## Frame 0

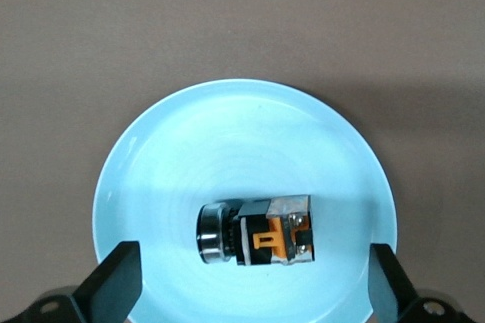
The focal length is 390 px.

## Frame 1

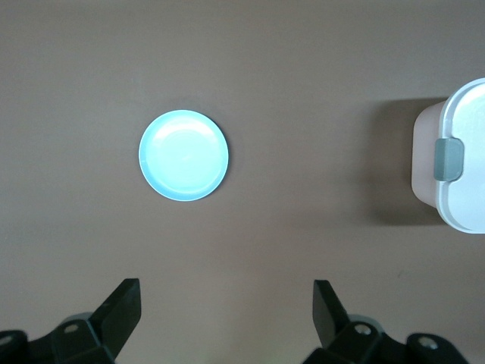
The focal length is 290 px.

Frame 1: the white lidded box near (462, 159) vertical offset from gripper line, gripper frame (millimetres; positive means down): -78
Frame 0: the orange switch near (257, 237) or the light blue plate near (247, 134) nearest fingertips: orange switch
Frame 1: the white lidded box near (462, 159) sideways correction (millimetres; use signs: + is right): +337
